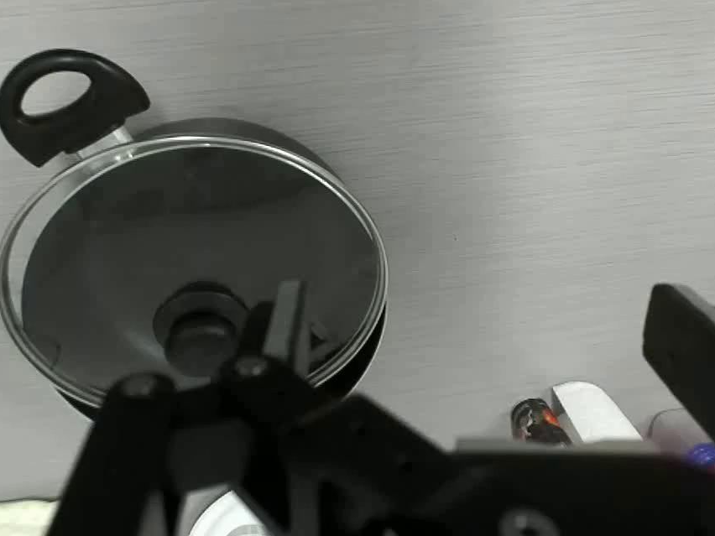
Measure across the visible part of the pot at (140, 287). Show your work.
Actual size ≈ 21.7 cm
Edges: (5, 231), (377, 231)
Size in the image = 377 − 5 = 372 px
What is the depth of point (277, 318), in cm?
13.4
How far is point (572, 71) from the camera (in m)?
0.498
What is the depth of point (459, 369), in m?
0.607
